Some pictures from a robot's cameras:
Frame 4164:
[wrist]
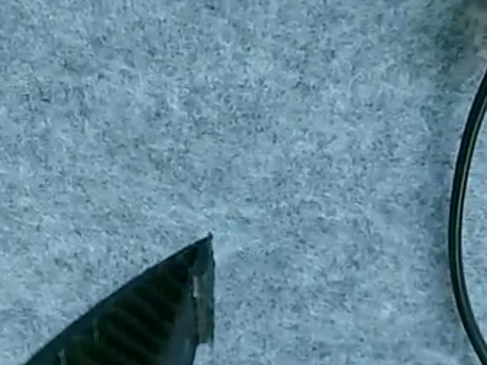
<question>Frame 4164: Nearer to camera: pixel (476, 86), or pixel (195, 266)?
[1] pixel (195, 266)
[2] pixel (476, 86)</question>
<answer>[1] pixel (195, 266)</answer>
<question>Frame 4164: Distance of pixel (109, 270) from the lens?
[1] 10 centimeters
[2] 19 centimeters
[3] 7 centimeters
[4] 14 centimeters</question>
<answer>[2] 19 centimeters</answer>
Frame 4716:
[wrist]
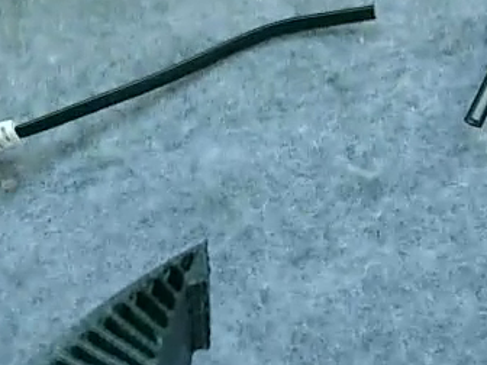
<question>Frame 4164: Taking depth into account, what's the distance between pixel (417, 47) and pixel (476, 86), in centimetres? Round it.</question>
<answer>2 centimeters</answer>
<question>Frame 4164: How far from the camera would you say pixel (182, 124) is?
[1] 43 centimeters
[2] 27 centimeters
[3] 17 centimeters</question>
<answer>[3] 17 centimeters</answer>
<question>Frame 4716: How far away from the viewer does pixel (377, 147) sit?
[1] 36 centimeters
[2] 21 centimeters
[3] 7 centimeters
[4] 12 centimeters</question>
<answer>[2] 21 centimeters</answer>
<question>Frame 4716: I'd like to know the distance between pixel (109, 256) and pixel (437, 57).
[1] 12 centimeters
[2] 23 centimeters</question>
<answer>[1] 12 centimeters</answer>
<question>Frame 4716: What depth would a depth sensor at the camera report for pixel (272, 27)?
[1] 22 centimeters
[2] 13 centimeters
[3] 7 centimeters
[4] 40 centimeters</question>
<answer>[1] 22 centimeters</answer>
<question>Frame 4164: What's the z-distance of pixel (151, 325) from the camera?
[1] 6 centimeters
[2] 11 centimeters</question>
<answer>[2] 11 centimeters</answer>
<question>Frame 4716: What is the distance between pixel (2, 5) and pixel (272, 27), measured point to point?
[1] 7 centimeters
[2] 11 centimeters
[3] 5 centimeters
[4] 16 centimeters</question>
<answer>[2] 11 centimeters</answer>
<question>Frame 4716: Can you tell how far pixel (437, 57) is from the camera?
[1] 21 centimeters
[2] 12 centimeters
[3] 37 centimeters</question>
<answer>[1] 21 centimeters</answer>
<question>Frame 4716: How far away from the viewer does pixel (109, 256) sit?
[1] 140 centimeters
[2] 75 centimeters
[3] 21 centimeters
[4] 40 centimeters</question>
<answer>[3] 21 centimeters</answer>
